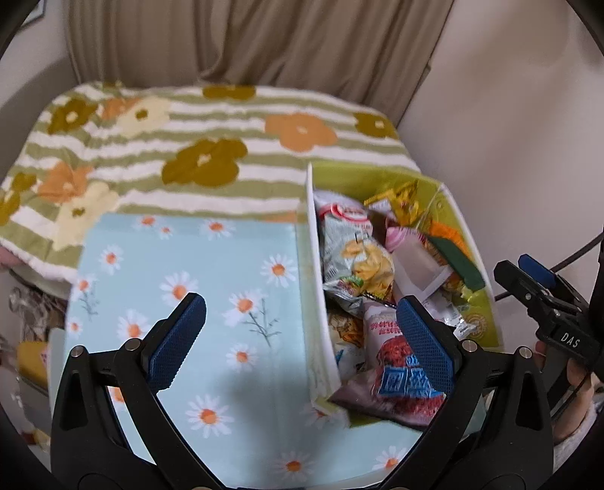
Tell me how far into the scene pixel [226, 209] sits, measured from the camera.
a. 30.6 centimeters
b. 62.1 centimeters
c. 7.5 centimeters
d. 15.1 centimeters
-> b
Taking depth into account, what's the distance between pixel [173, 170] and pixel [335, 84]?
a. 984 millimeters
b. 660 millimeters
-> a
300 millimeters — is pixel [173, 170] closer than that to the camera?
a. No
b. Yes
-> a
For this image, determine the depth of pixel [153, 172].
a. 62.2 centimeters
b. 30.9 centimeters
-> a
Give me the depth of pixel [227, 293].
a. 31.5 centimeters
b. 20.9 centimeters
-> a
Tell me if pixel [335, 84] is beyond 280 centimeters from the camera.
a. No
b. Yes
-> a
